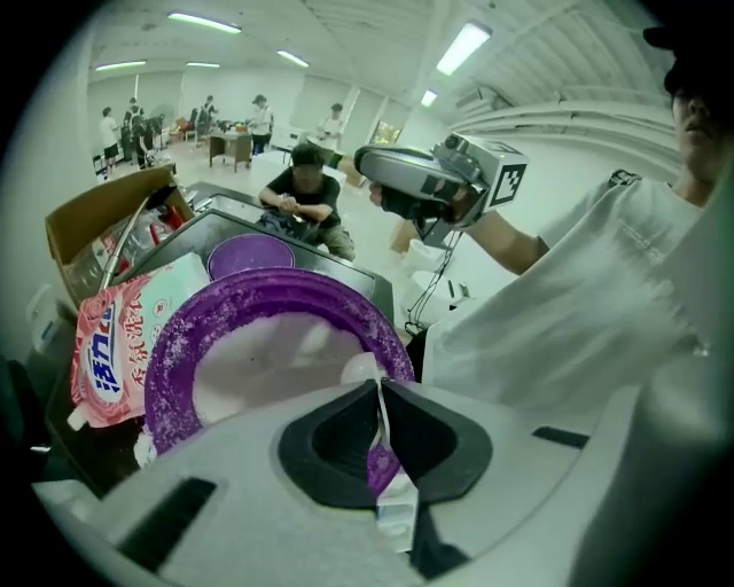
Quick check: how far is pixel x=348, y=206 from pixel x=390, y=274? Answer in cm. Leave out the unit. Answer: 189.5
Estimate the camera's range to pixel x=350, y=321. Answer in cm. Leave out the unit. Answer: 16.4
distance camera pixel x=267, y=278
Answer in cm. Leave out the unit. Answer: 12.6
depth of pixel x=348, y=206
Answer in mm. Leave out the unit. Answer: 3273
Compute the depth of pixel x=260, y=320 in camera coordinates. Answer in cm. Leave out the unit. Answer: 15.2
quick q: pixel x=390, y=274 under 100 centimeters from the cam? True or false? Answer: false
